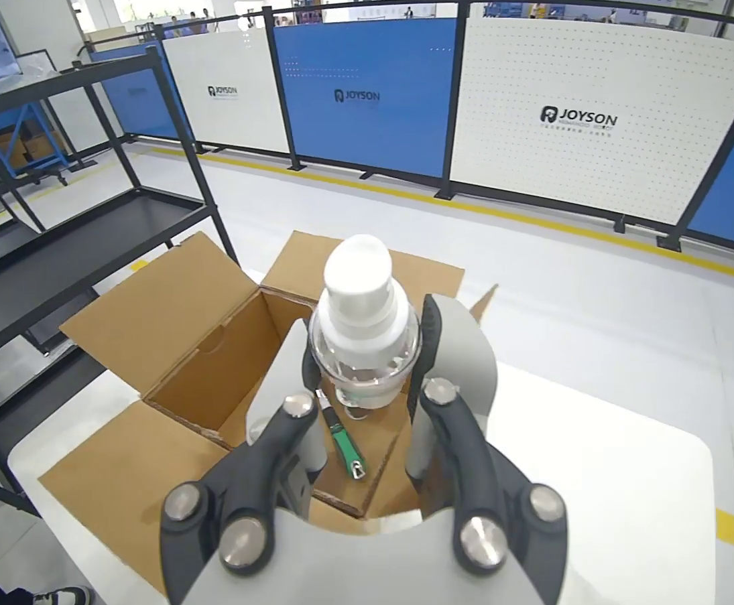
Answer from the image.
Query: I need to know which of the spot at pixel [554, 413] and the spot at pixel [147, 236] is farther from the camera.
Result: The spot at pixel [147, 236].
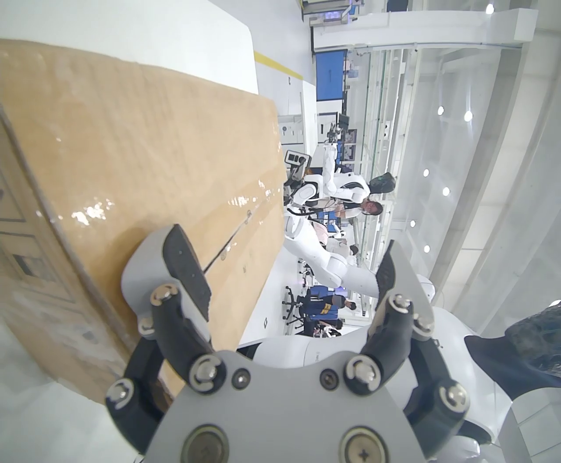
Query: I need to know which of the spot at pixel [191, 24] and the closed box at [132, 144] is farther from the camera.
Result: The spot at pixel [191, 24].
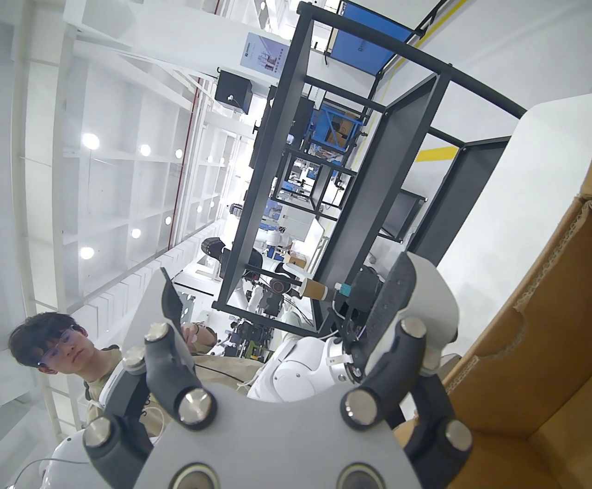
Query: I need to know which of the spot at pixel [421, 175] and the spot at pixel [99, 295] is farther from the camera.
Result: The spot at pixel [99, 295].
